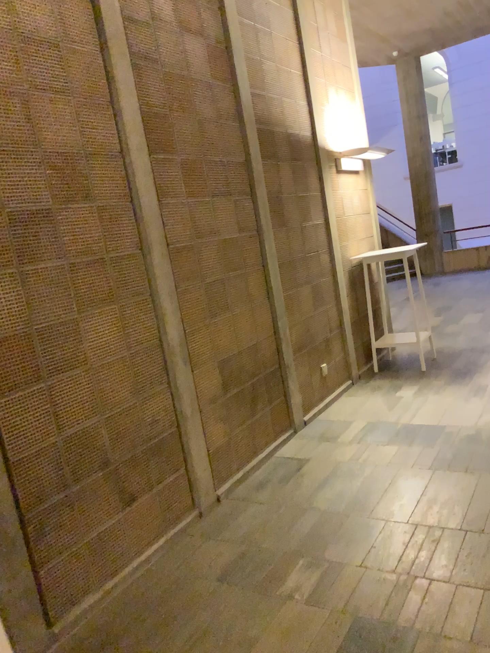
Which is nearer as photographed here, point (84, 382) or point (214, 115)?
point (84, 382)

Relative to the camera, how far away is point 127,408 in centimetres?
277

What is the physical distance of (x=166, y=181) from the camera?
10.3 feet

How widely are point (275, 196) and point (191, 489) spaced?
2278mm

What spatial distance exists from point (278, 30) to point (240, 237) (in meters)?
1.95

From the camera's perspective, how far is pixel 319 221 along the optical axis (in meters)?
4.88

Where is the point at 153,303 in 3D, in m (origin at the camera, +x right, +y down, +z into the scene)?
(-0.50, -0.09, 2.98)

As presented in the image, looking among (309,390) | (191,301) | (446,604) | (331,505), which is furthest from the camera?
(309,390)

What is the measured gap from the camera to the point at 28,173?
7.73 ft

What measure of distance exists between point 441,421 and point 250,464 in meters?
1.40

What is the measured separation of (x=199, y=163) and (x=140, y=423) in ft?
5.44

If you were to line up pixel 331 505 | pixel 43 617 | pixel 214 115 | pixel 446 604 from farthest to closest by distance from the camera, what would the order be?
pixel 214 115 → pixel 331 505 → pixel 43 617 → pixel 446 604

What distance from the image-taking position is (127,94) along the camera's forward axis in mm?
2865

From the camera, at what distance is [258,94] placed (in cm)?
408

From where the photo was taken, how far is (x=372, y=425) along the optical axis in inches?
158

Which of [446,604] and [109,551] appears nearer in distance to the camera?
[446,604]

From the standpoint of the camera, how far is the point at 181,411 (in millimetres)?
3105

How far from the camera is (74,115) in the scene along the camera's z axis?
259cm

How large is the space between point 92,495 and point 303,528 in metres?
1.09

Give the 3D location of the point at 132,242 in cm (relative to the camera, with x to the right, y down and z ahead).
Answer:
(-59, -41, 288)

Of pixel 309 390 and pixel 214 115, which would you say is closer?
pixel 214 115

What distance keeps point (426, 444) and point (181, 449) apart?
161cm

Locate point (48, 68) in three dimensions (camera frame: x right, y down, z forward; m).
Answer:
(-0.89, -1.14, 2.48)
